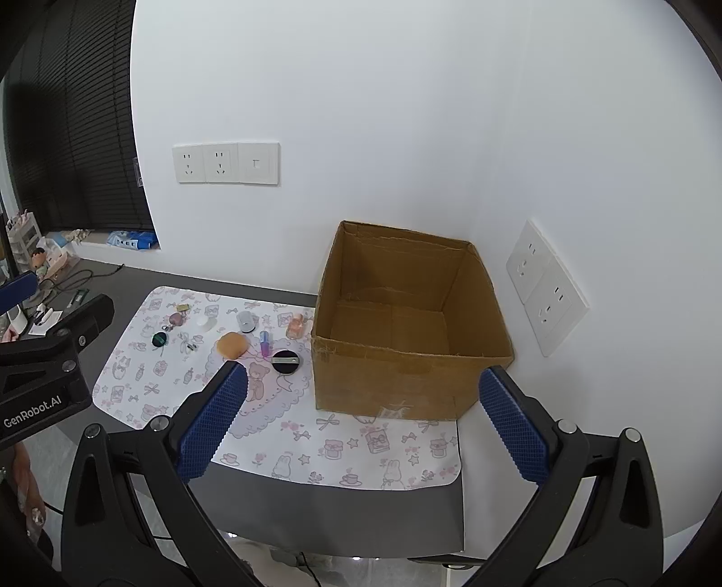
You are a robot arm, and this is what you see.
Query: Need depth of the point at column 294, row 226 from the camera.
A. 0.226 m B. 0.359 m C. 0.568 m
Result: C.
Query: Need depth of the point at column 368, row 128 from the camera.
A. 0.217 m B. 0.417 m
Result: B.
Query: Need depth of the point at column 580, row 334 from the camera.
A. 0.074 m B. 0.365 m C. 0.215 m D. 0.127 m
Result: C.
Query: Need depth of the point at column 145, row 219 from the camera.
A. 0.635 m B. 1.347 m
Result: A.
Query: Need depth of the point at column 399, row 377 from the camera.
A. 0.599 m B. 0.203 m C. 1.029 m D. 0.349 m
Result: D.
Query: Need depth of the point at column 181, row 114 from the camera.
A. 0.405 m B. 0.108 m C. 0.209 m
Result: A.
